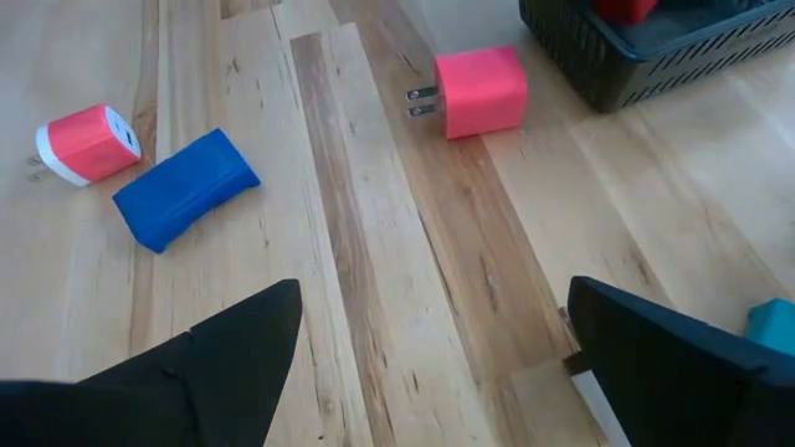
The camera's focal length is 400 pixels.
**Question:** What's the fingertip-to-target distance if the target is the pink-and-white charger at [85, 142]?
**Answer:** roughly 20.7 centimetres

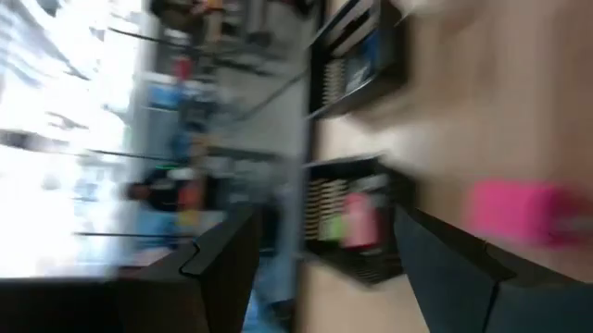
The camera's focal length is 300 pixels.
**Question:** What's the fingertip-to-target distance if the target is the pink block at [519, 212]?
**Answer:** roughly 11.9 centimetres

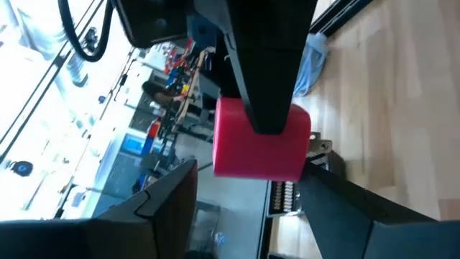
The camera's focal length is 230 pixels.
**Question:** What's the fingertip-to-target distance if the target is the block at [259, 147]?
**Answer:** roughly 2.1 centimetres

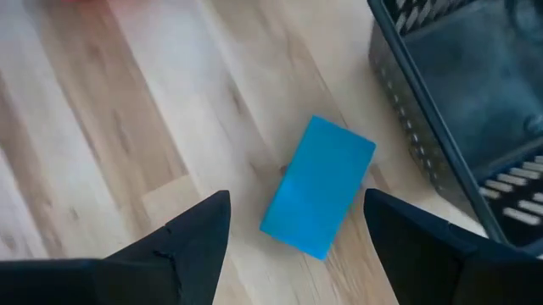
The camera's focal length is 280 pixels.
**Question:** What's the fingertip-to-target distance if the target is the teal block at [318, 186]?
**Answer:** roughly 2.6 centimetres

